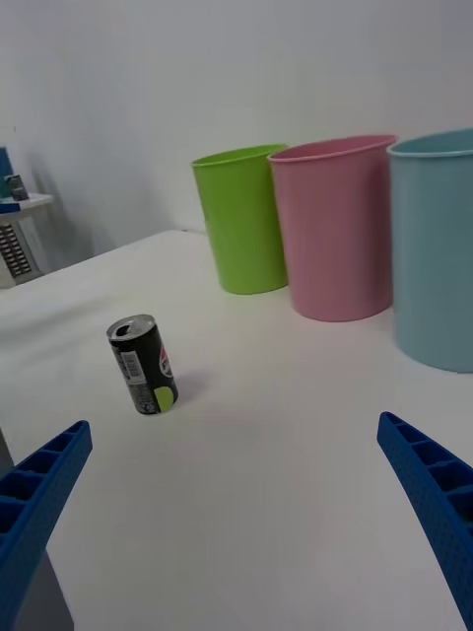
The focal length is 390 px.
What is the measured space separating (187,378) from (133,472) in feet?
0.480

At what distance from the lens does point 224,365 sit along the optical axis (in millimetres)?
499

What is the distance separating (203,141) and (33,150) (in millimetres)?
1423

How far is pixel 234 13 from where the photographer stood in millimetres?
672

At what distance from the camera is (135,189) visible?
1250mm

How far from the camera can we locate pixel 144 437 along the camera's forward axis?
15.98 inches

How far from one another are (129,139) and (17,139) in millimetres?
1276

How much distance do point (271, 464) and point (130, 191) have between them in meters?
1.148

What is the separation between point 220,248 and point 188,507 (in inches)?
17.16

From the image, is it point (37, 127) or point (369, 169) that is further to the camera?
point (37, 127)

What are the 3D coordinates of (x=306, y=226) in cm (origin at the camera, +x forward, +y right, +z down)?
(49.3, 9.5, -11.7)

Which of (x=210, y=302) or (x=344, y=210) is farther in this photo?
(x=210, y=302)

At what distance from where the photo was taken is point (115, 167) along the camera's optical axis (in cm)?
128.3

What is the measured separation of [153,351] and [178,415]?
0.260 feet

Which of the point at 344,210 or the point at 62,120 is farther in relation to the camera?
the point at 62,120

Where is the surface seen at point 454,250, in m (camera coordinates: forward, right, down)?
(0.350, 0.203, -0.062)

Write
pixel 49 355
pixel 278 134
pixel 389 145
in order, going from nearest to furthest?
1. pixel 389 145
2. pixel 49 355
3. pixel 278 134

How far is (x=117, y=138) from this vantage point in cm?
119.2

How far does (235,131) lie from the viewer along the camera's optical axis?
797 mm

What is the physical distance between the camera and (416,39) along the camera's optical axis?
0.483 m

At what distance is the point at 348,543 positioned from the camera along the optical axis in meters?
0.273

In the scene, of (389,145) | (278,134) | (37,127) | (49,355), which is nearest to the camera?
(389,145)

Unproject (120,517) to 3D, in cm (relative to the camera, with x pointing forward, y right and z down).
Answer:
(32.4, -9.4, 16.8)
